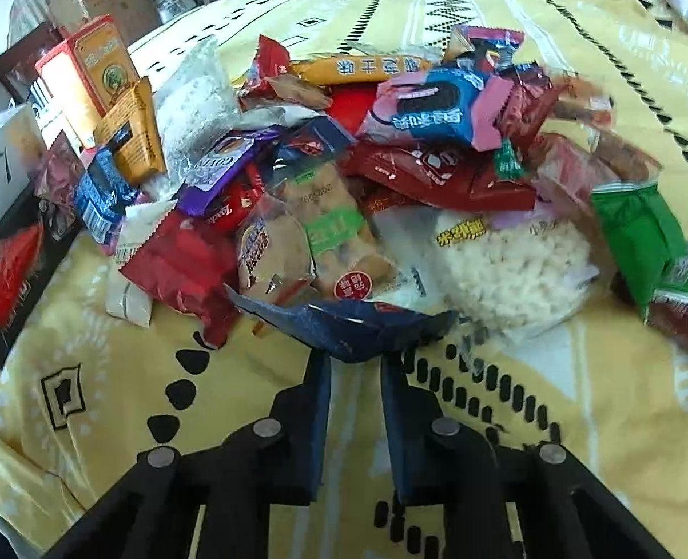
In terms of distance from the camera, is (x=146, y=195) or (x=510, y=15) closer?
(x=146, y=195)

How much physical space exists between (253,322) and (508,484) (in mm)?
130

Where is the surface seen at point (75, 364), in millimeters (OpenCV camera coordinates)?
(-162, 52, 161)

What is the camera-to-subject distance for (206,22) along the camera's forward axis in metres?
0.685

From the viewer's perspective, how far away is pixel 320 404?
0.090 meters

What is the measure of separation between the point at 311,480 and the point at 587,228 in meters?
0.146

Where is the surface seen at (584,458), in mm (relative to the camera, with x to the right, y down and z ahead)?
(87, 67, 94)

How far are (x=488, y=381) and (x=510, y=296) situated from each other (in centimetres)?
3.4

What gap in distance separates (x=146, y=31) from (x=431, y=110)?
1.939 m

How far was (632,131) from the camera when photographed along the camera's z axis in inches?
7.35

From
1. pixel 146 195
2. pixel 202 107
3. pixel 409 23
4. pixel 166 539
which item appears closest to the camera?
pixel 166 539

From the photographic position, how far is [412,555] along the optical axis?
3.39 inches

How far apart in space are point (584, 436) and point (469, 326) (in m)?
0.066

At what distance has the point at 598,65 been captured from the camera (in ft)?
0.814

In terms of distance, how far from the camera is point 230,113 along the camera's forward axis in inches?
7.27

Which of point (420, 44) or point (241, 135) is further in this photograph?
point (420, 44)

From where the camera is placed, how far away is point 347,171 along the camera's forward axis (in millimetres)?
176

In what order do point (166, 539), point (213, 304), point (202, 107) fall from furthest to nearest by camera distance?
point (202, 107)
point (213, 304)
point (166, 539)

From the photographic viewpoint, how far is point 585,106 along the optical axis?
0.195 metres

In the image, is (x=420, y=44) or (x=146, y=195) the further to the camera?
(x=420, y=44)

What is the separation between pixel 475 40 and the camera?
189mm

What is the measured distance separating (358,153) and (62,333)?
0.738ft

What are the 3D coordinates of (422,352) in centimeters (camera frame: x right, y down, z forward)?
(3.1, 2.9, 13.6)
